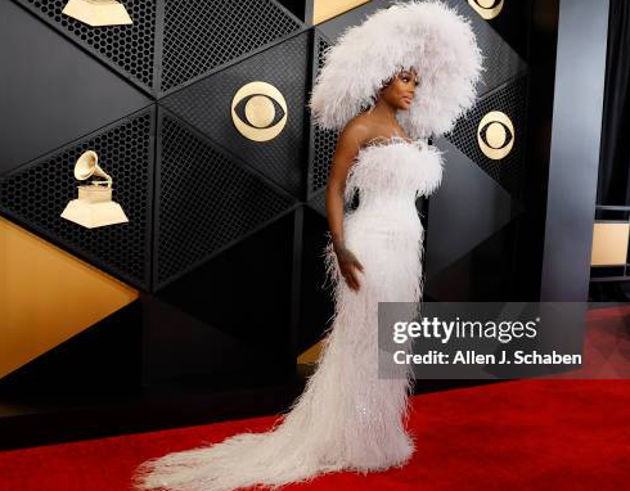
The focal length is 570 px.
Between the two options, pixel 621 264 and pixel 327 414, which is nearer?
pixel 327 414

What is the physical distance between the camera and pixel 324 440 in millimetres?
2152

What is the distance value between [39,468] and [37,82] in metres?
1.54

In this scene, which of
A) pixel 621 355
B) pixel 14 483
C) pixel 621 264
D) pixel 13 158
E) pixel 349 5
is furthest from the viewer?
pixel 621 264

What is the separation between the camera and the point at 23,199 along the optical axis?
2.41 metres

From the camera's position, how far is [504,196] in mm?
3565

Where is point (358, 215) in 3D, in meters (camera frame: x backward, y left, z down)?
(-2.14, -0.16, -0.11)

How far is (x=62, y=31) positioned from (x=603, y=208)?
17.2 ft

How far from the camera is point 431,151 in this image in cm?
216

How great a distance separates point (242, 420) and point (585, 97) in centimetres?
278

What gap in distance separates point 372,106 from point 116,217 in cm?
119

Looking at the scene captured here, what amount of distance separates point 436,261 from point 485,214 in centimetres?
46

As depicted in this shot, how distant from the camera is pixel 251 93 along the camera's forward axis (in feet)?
9.27

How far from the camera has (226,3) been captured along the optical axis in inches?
108

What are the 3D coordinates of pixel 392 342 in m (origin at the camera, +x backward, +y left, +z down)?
(-2.14, -0.29, 0.36)

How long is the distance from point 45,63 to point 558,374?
328 centimetres

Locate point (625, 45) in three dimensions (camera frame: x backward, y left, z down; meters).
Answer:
(-6.22, -3.35, -2.16)

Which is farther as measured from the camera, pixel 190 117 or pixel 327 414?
pixel 190 117

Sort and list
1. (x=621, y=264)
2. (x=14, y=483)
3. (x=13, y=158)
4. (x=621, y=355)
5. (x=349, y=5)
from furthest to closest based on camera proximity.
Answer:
(x=621, y=264), (x=621, y=355), (x=349, y=5), (x=13, y=158), (x=14, y=483)

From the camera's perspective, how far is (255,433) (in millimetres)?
2433

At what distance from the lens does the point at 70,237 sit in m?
2.53

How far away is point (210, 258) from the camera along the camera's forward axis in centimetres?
281

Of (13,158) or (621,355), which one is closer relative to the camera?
(13,158)
